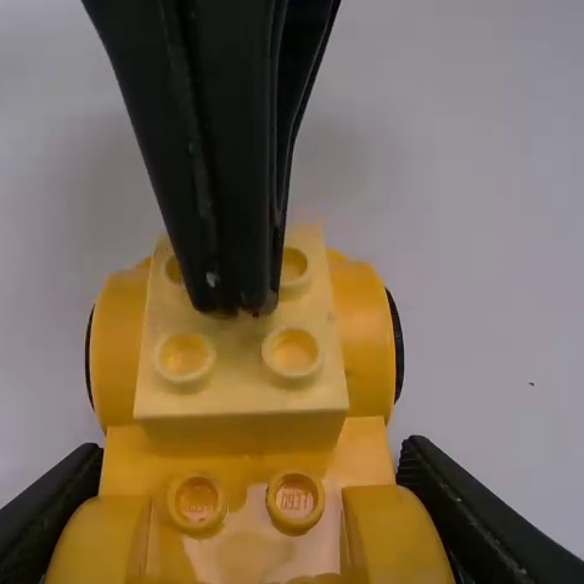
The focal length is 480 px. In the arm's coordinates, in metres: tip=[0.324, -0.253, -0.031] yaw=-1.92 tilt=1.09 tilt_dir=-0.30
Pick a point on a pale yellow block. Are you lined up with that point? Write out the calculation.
Pale yellow block: at (240, 380)
Where the gripper would land if it went straight down: (252, 469)
Offset right in the image ≈ 0.001 m
Offset up in the image ≈ 0.003 m
Image right, in the arm's axes = (cos(yaw), sin(yaw)) = (cos(-1.92), sin(-1.92)) = (-0.342, -0.940)
Image up, in the arm's axes = (-sin(yaw), cos(yaw)) = (0.940, -0.342)
Move = offset right · image right + offset up · image up = 0.001 · (-0.342, -0.940) + 0.003 · (0.940, -0.342) = (0.002, -0.002) m
New position = tip + move = (0.324, -0.253) + (0.002, -0.002) = (0.326, -0.255) m
Length of the move = √(0.002² + (-0.002)²) = 0.003 m
Lined up (within 0.02 m)? 0.003 < 0.02, so yes
